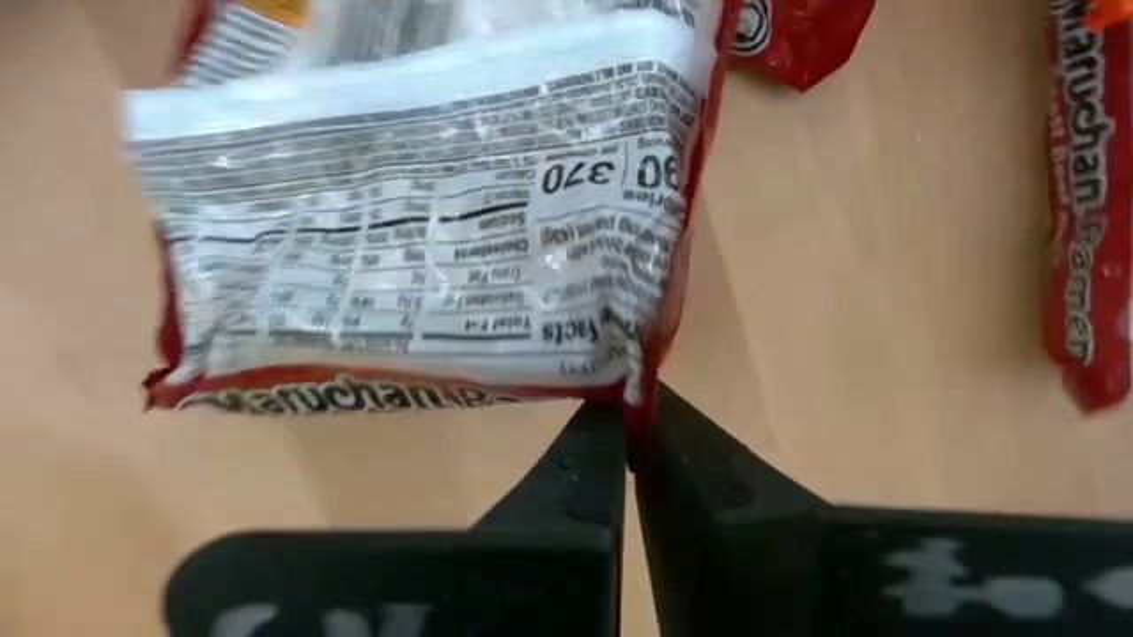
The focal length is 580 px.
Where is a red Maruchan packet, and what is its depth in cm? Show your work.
Position in the image: (797, 34)
Opposite edges: (733, 45), (855, 45)
Size in the image = 855 - 733 = 122 px
Physical size: about 3.3 cm
Depth = focal length * physical size / size in the image = 580 * 3.3 / 122 = 15.7 cm
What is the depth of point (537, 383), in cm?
11.2
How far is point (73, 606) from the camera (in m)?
0.18
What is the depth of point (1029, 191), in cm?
17.5
